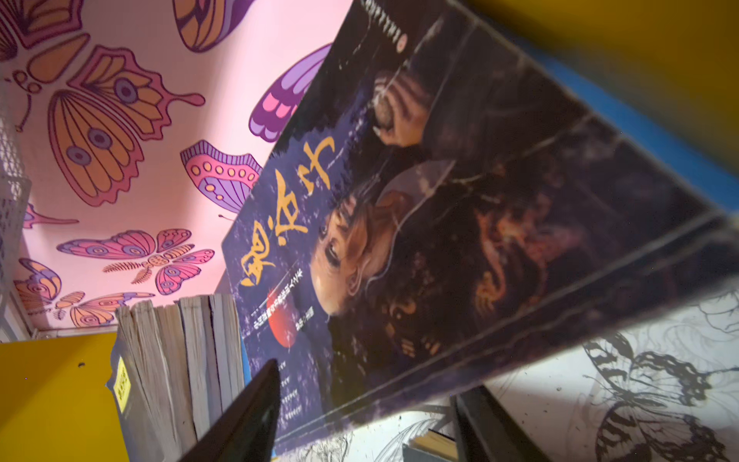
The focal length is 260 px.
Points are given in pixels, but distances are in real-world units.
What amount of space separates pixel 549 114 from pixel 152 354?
0.300 metres

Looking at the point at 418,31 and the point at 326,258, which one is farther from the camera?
the point at 326,258

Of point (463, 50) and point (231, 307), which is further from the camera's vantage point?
point (231, 307)

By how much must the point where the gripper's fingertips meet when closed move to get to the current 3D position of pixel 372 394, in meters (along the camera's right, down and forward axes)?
(0.005, 0.013, 0.010)

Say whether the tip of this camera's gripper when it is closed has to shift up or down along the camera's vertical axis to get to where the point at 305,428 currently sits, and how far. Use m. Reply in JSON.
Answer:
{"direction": "down", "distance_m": 0.051}

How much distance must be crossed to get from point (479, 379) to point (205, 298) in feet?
0.905

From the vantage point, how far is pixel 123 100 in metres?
0.262

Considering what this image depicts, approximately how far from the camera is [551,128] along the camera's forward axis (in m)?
0.062

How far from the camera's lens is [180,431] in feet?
0.657

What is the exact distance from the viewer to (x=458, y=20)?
0.250 ft

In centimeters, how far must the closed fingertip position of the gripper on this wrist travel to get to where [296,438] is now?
8.6

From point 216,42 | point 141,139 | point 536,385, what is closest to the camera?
point 536,385

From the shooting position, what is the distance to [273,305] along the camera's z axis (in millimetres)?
159

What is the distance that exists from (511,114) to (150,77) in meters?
0.325

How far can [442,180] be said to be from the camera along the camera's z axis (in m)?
0.082

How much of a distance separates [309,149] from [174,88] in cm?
23.3

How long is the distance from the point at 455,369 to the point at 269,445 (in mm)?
63

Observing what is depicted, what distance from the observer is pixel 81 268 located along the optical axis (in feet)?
1.436

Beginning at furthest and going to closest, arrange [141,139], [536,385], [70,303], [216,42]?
[70,303] → [141,139] → [216,42] → [536,385]

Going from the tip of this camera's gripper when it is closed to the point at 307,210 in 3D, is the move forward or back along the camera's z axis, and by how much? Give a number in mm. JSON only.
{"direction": "forward", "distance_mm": 39}

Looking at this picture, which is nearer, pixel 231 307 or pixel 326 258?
pixel 326 258

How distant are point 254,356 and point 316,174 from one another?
129 mm

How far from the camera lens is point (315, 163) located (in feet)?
0.420

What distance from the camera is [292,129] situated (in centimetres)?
14.0

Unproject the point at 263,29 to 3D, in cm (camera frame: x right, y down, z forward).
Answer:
(-9.4, -17.3, 24.7)

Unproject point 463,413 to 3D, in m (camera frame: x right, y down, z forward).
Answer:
(0.031, 0.054, 0.080)

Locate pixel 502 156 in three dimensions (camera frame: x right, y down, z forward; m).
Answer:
(0.038, -0.017, 0.070)
